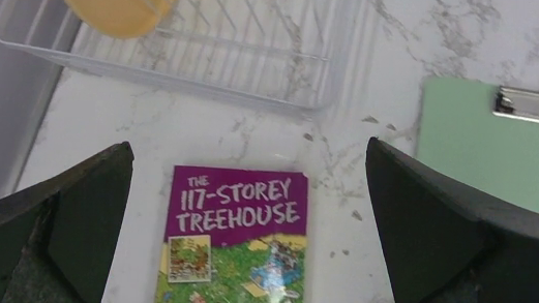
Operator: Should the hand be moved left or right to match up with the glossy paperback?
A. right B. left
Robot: B
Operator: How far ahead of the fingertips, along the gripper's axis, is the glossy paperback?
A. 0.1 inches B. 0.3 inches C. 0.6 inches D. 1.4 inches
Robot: D
